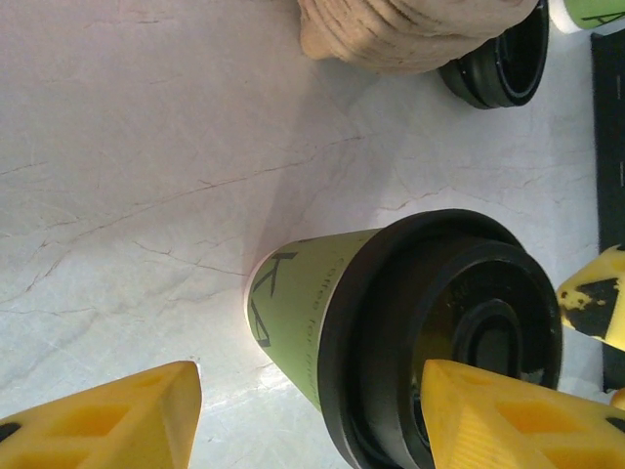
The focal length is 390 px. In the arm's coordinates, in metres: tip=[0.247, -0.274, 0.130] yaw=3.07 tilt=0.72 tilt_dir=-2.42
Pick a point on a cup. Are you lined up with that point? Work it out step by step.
Cup: pixel (303, 313)
Where the gripper would land if it went straight down: (191, 315)
Gap right in the picture ≈ 0.014 m
Gap up in the picture ≈ 0.011 m
Picture right, in the arm's axes = (cos(yaw), sin(yaw)) = (cos(3.07), sin(3.07)) = (-0.997, 0.072)
Picture up, in the arm's axes = (-sin(yaw), cos(yaw)) = (-0.072, -0.997)
Move = gap right × picture right + gap up × picture up = 0.014 × (-0.997, 0.072) + 0.011 × (-0.072, -0.997) = (-0.015, -0.010) m
Target = tip + move = (0.247, -0.274) + (-0.015, -0.010) = (0.232, -0.284) m
Distance to move = √((-0.015)² + (-0.010)²) = 0.018 m
Lined up (within 0.02 m)? 0.018 < 0.02, so yes
